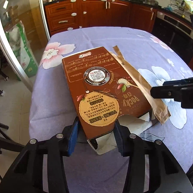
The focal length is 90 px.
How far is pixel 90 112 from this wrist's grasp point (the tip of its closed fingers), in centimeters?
2.4

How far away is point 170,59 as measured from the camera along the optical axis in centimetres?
24.3

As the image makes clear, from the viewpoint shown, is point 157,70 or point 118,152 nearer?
point 118,152

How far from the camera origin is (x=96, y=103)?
0.118 meters

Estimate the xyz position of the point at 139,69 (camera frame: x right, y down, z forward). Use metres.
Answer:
(0.100, -0.062, 0.192)

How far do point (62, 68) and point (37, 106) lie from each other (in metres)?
0.099

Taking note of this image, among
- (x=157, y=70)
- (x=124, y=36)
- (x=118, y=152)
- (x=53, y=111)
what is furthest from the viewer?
(x=124, y=36)

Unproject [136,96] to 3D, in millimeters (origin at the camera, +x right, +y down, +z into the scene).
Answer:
(57, -1, 121)

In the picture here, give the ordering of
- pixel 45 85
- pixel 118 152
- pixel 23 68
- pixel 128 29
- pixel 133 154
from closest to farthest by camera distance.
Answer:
pixel 133 154 < pixel 118 152 < pixel 45 85 < pixel 128 29 < pixel 23 68

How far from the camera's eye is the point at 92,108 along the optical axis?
115 mm

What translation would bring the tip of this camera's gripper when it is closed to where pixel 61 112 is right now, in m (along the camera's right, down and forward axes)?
(-0.052, -0.010, 0.004)

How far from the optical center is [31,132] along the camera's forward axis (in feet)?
0.369

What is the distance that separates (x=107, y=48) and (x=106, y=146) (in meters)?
0.245

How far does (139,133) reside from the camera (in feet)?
0.372

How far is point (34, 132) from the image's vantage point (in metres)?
0.113

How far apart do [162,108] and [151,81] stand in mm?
70

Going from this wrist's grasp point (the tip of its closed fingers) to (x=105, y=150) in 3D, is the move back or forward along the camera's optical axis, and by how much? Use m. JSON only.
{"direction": "back", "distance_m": 0.027}

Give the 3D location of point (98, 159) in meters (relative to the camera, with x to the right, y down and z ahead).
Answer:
(0.003, 0.084, 0.099)

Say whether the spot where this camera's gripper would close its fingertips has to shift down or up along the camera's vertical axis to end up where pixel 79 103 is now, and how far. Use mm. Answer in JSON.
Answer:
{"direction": "up", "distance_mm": 25}

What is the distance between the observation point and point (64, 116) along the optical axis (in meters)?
0.131

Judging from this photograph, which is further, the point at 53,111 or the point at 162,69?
the point at 162,69

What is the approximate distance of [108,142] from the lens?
0.104 m

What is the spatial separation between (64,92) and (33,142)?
0.104m

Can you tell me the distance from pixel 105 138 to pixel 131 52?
246 millimetres

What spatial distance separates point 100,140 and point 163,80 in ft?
0.658

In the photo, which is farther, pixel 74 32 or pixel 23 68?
pixel 23 68

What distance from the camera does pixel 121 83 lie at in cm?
13.3
